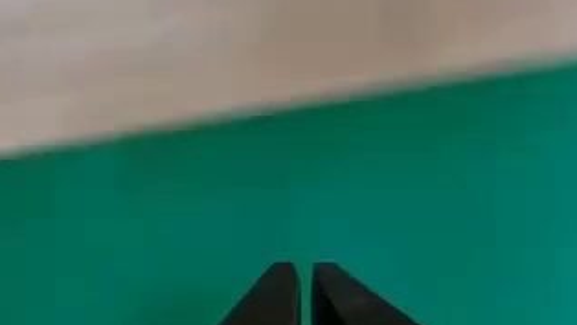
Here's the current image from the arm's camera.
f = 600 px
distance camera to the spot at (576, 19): 22.0cm
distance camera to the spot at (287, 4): 20.8cm
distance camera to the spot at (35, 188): 25.6cm
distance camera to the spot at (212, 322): 28.1cm
